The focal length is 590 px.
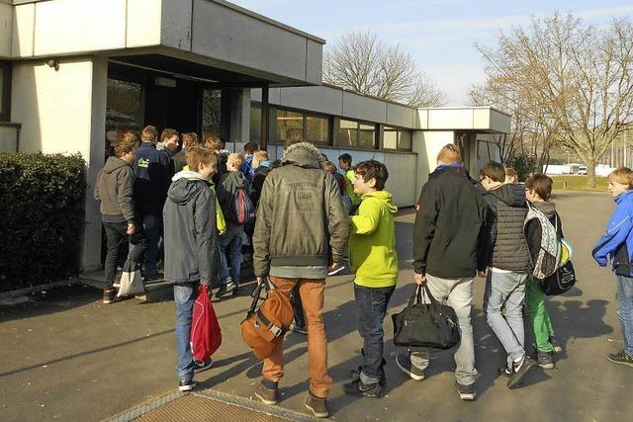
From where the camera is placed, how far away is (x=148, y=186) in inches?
280

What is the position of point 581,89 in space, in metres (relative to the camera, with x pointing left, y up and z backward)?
(-18.04, 8.30, -40.53)

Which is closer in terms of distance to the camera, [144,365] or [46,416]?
[46,416]

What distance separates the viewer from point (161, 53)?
7.39 meters

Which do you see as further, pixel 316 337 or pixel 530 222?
pixel 530 222

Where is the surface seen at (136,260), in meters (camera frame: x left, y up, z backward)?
(2.05, -0.56, -6.78)

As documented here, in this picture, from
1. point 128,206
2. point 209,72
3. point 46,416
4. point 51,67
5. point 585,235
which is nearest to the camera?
point 46,416

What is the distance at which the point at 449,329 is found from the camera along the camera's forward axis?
4.38 metres

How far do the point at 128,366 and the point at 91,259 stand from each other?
3123mm

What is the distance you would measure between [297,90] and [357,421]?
1132 centimetres

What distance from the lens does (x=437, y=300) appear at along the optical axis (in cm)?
463

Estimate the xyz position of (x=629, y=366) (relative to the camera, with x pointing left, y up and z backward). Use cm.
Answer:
(-284, -141, -539)

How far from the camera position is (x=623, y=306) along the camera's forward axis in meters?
5.37

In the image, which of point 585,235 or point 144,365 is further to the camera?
point 585,235

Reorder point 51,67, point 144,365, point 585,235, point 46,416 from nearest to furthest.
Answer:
point 46,416 < point 144,365 < point 51,67 < point 585,235

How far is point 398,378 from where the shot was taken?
493 centimetres

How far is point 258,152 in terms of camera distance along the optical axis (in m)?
8.18

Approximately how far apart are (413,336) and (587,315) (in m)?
3.80

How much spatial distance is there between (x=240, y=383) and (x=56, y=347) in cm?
188

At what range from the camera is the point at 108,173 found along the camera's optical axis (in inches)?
264

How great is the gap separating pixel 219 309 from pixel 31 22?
178 inches

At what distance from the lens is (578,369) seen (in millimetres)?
5328

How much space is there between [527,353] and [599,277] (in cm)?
465
